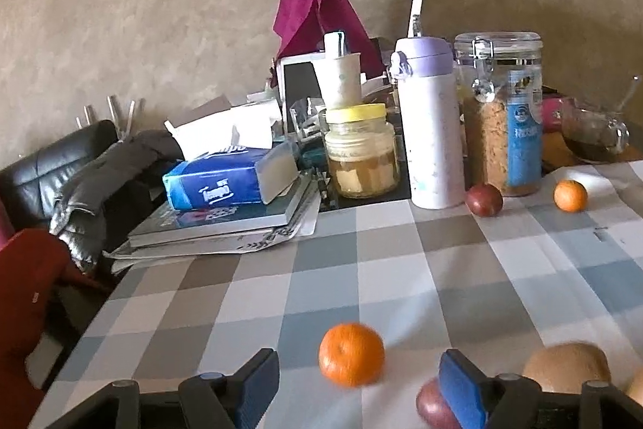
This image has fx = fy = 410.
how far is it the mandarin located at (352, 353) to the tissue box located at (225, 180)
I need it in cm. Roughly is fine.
33 centimeters
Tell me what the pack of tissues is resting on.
A stack of books and papers
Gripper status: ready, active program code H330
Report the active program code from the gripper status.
The active program code is H330.
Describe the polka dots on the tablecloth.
It has checks, not polka dots.
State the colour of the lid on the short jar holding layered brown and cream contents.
The lid of the short jar is yellow.
